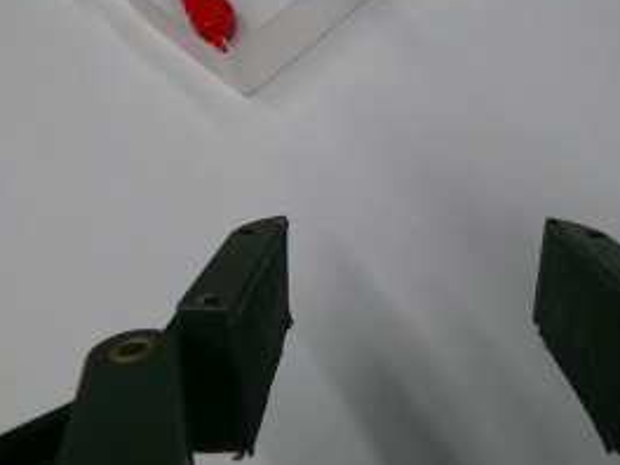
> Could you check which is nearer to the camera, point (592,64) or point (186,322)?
point (186,322)
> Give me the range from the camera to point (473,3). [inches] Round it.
7 inches
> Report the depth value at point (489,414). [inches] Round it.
4 inches
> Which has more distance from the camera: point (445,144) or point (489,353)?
point (445,144)
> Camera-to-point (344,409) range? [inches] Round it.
5 inches
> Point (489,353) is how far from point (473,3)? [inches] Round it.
5 inches
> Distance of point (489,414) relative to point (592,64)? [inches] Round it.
4 inches
